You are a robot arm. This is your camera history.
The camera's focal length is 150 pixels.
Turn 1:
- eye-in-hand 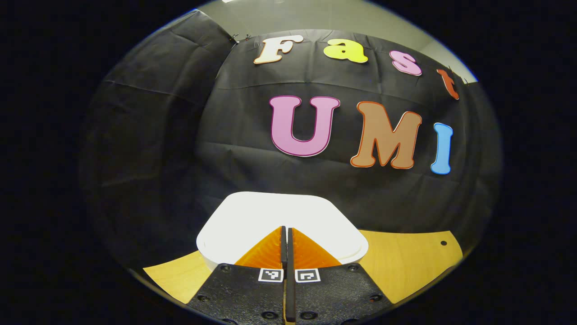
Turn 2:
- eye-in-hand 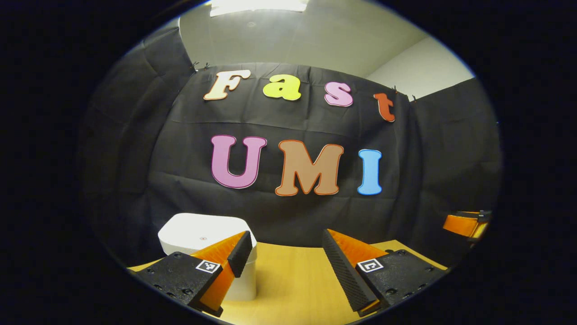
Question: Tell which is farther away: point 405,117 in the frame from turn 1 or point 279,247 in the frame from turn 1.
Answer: Farther: point 405,117 in the frame from turn 1

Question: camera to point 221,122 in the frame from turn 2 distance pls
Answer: The camera is 69.2 cm from point 221,122 in the frame from turn 2.

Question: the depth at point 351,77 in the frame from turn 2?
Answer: Depth: 74.4 cm.

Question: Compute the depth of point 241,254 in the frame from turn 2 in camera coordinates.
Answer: Roughly 10.0 cm.

